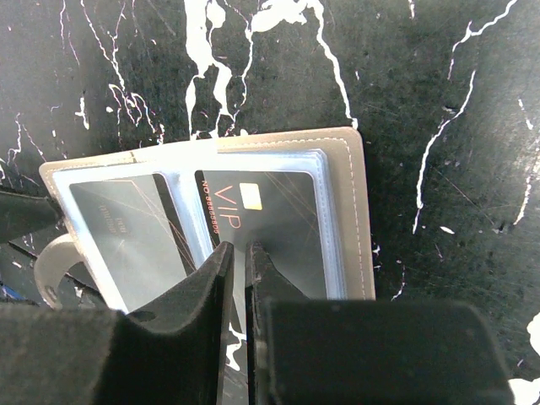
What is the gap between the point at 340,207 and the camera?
13.0cm

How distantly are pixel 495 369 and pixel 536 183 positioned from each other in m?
0.097

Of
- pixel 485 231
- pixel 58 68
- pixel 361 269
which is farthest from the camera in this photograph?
pixel 58 68

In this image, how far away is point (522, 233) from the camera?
0.373 ft

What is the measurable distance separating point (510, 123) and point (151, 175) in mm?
130

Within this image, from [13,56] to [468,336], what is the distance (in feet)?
0.754

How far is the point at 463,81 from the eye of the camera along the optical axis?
0.339 feet

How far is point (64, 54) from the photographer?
0.166 meters

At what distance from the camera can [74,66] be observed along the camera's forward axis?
16.6cm

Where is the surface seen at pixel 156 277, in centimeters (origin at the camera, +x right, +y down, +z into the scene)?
(-5.9, 3.9, 18.6)

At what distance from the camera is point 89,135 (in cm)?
18.2

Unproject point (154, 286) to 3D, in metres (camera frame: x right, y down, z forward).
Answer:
(-0.061, 0.044, 0.191)

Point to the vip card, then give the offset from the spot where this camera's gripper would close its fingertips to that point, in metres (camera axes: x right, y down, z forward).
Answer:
(269,210), offset (0.013, -0.016, -0.007)

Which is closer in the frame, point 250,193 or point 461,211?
point 461,211

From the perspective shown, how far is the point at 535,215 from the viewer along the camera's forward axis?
4.33 inches

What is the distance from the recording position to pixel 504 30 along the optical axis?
95 millimetres

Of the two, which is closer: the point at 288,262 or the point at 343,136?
the point at 343,136

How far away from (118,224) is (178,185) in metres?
0.046
